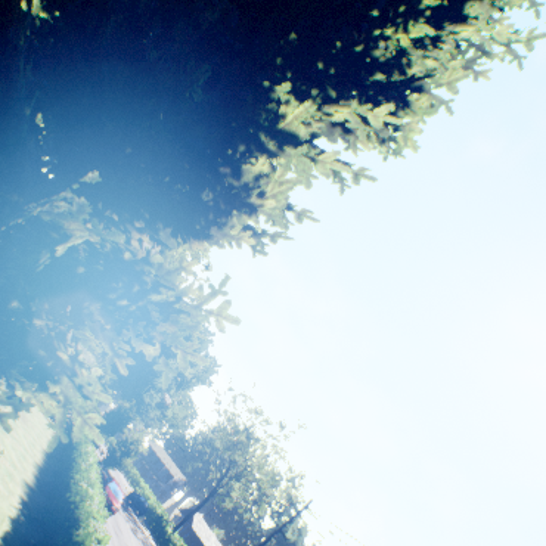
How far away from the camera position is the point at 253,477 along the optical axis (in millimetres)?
60898

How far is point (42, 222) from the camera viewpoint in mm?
8837

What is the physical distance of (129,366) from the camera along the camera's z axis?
74.6 m

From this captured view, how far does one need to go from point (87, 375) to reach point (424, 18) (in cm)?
1229

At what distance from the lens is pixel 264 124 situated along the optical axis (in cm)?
1089

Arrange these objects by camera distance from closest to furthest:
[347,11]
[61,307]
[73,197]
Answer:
[73,197] < [61,307] < [347,11]

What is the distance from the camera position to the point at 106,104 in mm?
10893

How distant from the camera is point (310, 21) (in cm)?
1236

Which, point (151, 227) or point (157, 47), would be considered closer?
point (157, 47)

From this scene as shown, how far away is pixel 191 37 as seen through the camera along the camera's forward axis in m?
10.9

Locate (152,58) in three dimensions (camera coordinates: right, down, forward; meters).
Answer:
(-2.68, -4.53, 10.60)

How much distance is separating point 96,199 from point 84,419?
17.9 feet

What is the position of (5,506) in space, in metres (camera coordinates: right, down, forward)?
(-7.68, 6.70, 11.75)

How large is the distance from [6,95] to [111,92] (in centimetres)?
353

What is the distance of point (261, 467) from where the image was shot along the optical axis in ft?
216

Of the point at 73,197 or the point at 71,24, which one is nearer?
the point at 73,197

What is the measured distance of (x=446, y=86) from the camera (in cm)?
1477

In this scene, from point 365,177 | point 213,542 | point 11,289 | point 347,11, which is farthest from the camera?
point 213,542

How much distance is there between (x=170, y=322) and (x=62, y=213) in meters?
3.46

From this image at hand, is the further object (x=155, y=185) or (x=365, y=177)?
(x=365, y=177)

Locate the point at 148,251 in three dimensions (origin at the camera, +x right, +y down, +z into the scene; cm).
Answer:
(-262, -41, 962)

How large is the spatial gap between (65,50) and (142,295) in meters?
5.30

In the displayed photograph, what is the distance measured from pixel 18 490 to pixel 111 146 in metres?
11.6
